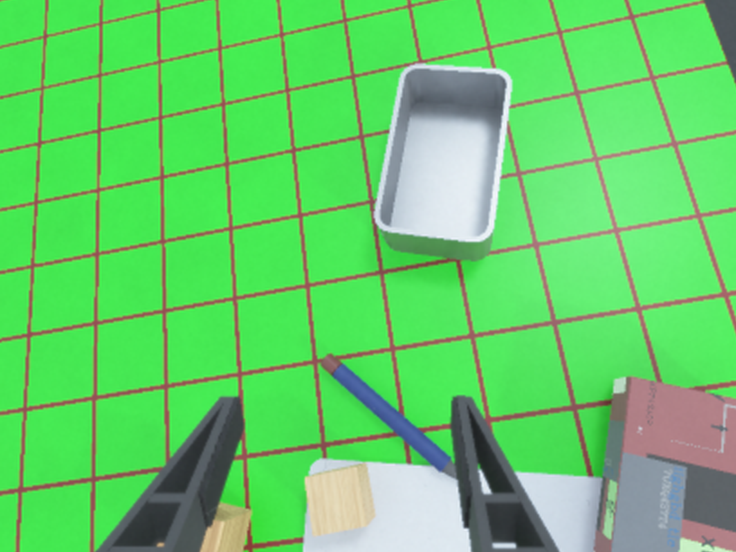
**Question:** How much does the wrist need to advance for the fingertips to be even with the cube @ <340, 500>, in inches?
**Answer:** 5.5 inches

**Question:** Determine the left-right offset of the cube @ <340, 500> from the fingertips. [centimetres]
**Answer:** left: 2.0 centimetres

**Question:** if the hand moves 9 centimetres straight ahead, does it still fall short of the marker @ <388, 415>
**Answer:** yes

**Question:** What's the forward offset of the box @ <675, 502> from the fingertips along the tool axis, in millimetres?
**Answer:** 119 millimetres

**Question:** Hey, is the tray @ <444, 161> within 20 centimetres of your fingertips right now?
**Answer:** no

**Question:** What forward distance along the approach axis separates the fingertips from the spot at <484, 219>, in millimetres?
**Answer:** 275 millimetres

